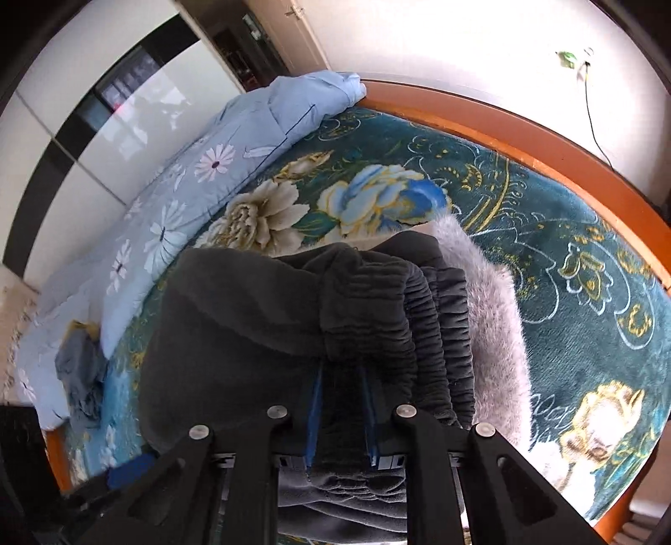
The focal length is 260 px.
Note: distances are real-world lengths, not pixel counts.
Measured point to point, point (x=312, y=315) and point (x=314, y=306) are 0.5 centimetres apart.
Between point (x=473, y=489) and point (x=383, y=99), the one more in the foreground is point (x=473, y=489).
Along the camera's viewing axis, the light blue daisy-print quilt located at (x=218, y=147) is 54.6 centimetres out.
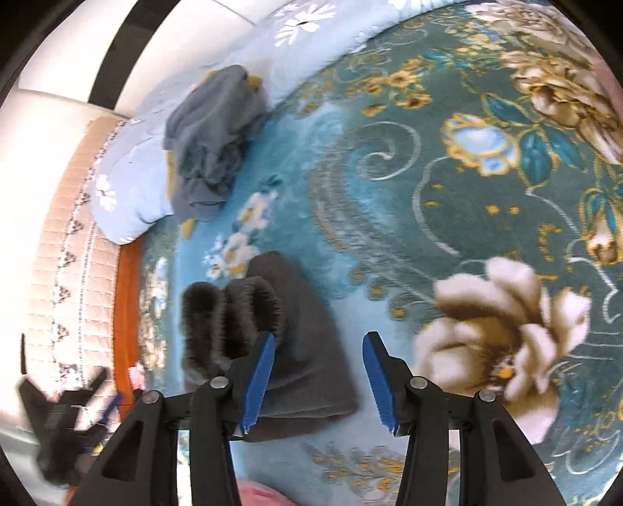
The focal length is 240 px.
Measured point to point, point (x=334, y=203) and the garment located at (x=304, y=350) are 16.4 centimetres apart.
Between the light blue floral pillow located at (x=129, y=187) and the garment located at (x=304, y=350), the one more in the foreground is the garment.
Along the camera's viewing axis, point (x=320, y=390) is 19.9 centimetres out.
